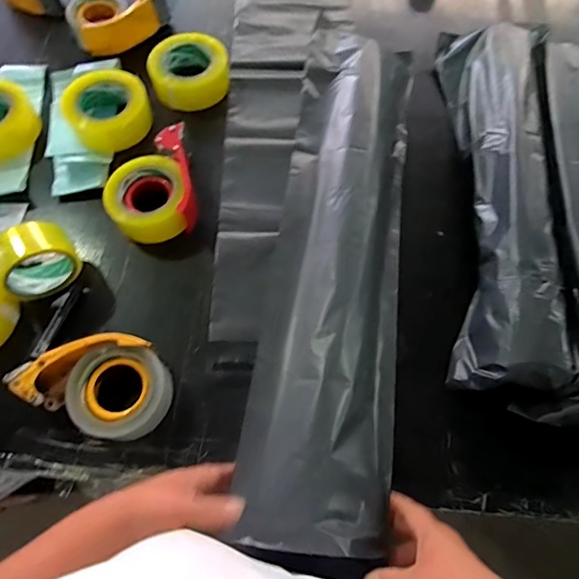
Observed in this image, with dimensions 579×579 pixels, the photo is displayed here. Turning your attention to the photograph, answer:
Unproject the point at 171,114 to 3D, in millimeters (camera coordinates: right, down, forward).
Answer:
(-205, -304, 810)

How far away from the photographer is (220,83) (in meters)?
0.784

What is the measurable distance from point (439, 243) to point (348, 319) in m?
0.226

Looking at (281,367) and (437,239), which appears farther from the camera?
(437,239)

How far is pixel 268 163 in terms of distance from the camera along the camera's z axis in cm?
74.3

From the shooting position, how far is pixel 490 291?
59.0cm

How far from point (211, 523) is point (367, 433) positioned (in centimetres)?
20.1

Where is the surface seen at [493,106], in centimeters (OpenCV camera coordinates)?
(30.8, -27.6, 70.4)

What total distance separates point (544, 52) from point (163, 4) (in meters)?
0.662

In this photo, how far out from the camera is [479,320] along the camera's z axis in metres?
0.604

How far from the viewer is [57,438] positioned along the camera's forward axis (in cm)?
56.2

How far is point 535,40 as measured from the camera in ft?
2.535

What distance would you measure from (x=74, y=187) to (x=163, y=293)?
241 mm

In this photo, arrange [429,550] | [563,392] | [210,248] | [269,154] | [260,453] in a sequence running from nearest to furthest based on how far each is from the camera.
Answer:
[429,550], [260,453], [563,392], [210,248], [269,154]

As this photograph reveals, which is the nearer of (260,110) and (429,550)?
(429,550)

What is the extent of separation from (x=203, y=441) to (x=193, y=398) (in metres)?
0.055

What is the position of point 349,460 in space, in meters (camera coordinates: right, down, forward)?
(0.064, 0.182, 0.497)

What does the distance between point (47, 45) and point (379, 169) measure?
654 mm

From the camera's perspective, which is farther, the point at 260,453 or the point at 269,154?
the point at 269,154

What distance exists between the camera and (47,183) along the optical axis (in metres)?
0.715

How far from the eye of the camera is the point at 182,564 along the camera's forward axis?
0.273 m

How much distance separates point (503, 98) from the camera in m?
0.698

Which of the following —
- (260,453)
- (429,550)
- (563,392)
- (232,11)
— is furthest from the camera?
(232,11)
